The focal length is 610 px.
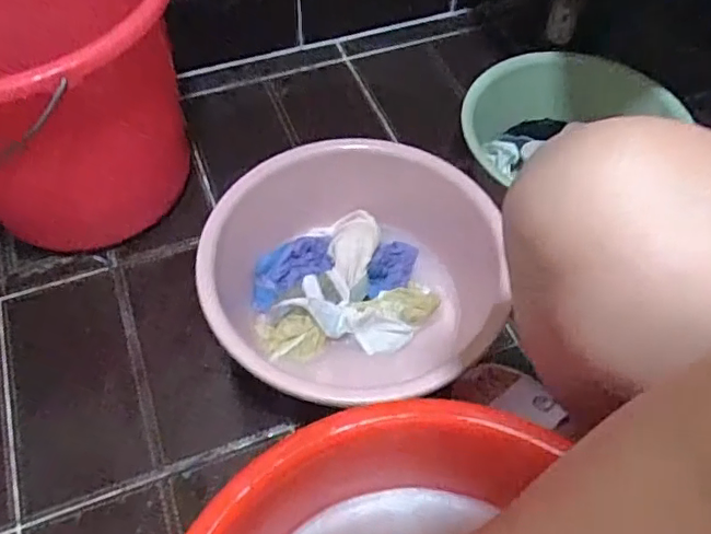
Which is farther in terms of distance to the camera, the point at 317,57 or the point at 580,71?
the point at 317,57

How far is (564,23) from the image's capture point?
3.577 ft

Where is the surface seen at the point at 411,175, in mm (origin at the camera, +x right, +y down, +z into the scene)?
(73, -118, 788)

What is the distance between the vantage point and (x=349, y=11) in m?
1.21

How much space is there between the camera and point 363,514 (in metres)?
0.50

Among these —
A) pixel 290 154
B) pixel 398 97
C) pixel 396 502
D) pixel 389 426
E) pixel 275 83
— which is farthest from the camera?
pixel 398 97

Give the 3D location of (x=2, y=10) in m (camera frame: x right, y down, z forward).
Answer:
(-0.499, -0.363, 0.866)

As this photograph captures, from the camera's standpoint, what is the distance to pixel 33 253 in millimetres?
856

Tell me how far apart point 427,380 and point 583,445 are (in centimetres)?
31.0

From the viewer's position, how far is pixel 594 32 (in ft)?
3.59

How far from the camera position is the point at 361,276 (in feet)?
2.48

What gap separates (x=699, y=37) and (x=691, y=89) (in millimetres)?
124

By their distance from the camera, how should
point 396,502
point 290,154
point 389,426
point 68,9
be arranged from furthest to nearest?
point 68,9 → point 290,154 → point 396,502 → point 389,426

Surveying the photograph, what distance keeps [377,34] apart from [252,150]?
1.028 ft

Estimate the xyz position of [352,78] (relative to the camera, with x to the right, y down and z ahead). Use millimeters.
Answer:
(-5, -344, 1114)

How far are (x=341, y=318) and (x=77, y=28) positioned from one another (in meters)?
0.56

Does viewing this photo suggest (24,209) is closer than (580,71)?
Yes

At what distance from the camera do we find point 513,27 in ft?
3.87

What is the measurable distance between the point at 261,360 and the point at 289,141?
59.9 centimetres

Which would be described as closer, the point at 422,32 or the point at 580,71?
the point at 580,71

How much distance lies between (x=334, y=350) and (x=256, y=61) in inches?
22.71

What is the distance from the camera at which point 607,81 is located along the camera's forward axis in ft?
2.99

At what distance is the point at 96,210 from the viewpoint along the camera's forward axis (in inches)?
32.42
